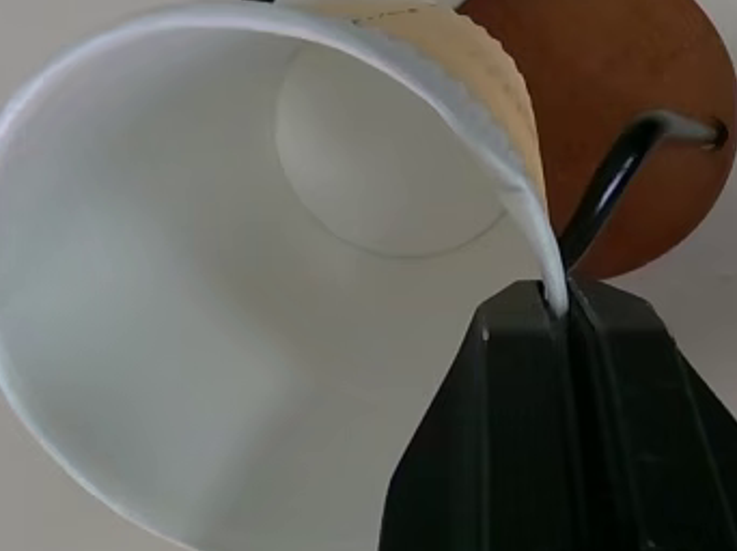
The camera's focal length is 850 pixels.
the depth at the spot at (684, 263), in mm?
Approx. 254 mm
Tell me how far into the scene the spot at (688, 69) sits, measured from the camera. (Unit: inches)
Approx. 9 in
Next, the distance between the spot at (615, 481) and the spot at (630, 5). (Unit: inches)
Approx. 8 in
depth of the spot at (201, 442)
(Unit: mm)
Approx. 119 mm
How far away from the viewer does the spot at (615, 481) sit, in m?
Approx. 0.06 m
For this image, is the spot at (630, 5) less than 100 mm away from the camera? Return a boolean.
False
